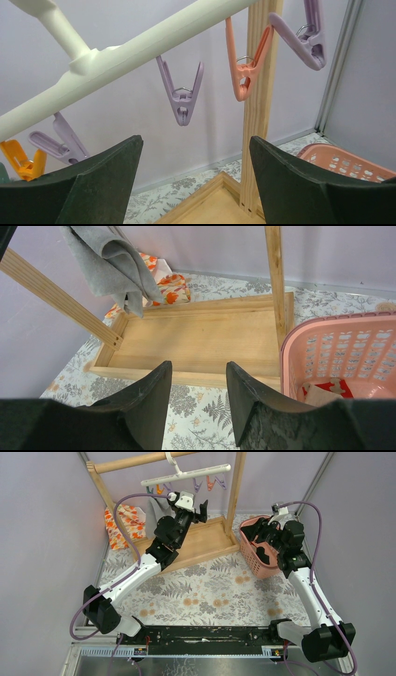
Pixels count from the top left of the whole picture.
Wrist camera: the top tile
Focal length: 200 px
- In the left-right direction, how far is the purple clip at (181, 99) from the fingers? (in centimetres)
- Roughly 1.2 cm to the left.
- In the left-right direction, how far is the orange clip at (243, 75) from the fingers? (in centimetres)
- Roughly 3.5 cm to the right.
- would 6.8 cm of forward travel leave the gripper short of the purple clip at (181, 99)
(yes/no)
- no
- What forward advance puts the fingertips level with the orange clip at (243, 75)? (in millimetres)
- Roughly 37 mm ahead of the tips.
